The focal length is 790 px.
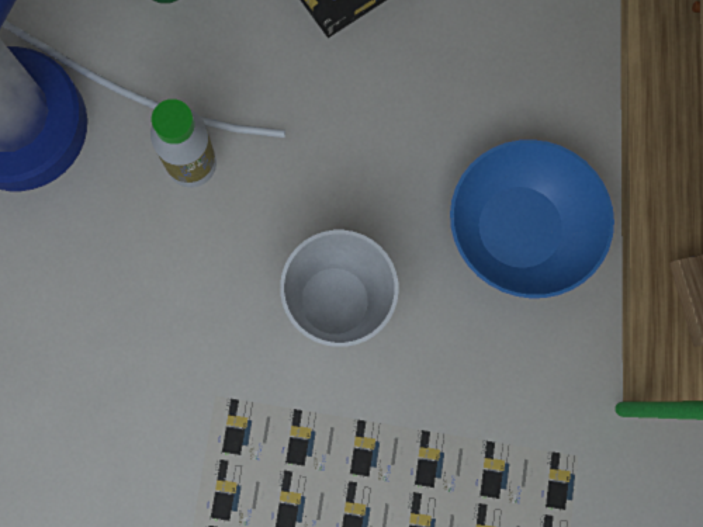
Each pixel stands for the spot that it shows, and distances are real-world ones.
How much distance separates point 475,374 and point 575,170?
0.605 feet

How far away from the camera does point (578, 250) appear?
0.661 meters

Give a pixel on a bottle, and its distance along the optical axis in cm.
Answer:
(183, 144), 57.8 cm

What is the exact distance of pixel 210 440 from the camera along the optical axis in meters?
0.628

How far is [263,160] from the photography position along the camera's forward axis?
673 millimetres

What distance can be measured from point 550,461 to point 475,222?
203mm

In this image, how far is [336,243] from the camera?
0.604m

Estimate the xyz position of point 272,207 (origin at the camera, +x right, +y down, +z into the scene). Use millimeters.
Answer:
(-68, -48, 666)

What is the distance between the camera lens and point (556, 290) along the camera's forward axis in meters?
0.636

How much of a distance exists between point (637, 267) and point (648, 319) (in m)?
0.043

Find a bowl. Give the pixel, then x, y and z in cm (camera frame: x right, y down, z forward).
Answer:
(532, 218), at (15.0, -3.7, 67.5)

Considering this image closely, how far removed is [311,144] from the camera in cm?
67.8

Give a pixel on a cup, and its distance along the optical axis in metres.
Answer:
[339, 288], 0.653 metres

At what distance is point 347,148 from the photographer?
680 mm

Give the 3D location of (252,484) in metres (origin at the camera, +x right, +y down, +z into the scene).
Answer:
(-0.080, 0.178, 0.624)

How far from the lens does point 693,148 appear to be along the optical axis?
2.237ft
